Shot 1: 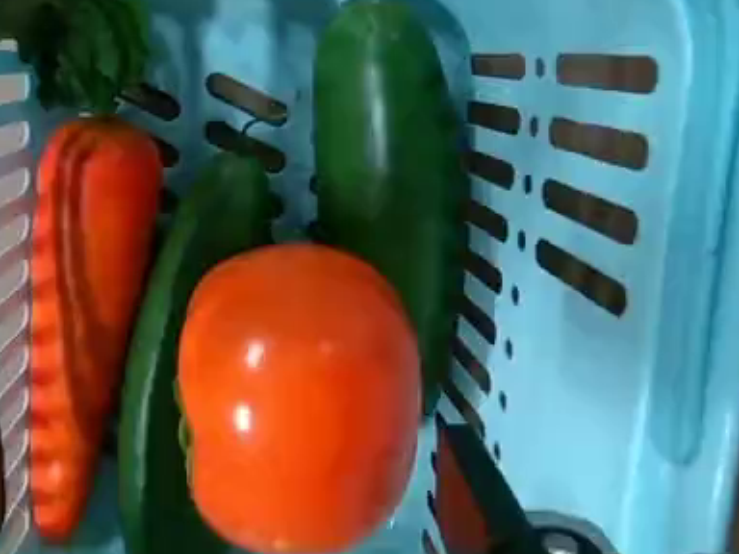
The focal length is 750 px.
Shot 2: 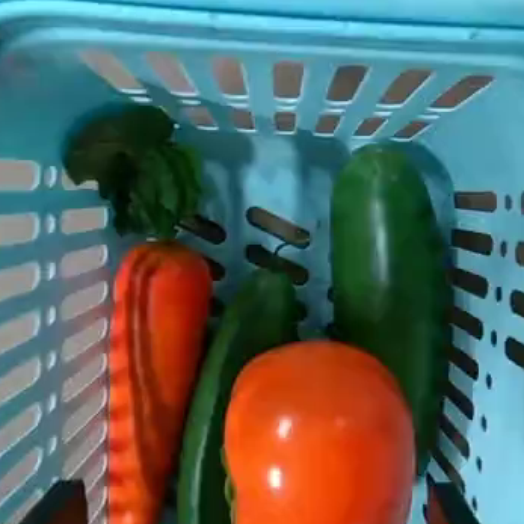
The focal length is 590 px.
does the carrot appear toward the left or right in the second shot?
Left

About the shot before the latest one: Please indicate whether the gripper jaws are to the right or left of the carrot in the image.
Right

